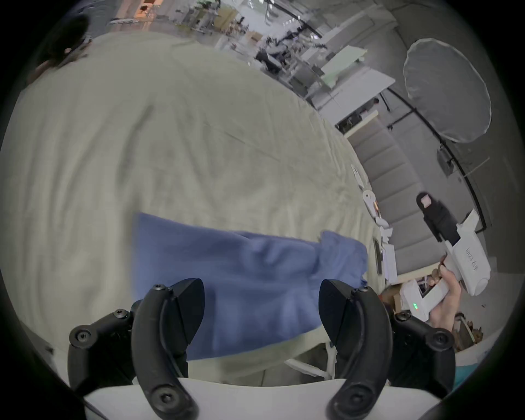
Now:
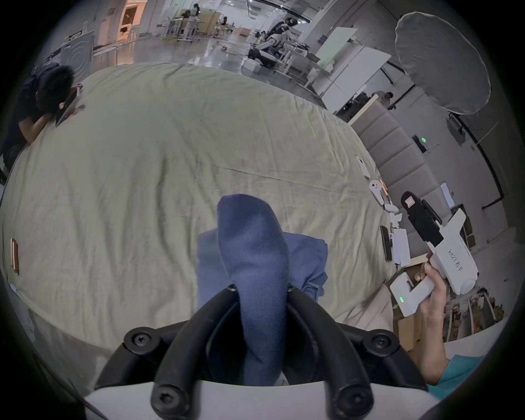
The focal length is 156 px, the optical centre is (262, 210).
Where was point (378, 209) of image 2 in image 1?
[371, 220]
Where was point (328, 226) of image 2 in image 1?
[328, 224]
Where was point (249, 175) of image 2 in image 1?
[246, 145]
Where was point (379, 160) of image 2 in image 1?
[372, 173]
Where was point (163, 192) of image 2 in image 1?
[138, 137]
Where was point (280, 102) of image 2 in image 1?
[284, 96]
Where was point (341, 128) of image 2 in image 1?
[338, 137]
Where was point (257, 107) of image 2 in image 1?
[261, 92]
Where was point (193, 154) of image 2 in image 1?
[186, 109]
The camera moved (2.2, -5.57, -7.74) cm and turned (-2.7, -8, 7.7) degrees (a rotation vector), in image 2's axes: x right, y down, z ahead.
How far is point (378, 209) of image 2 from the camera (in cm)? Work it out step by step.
Same point in image 1: (371, 220)
Lens distortion: too large to triangulate
Depth by eye ≈ 63.1 cm
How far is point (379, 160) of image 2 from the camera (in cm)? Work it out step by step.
Same point in image 1: (372, 173)
Lens distortion: too large to triangulate
Depth by eye ≈ 84.1 cm
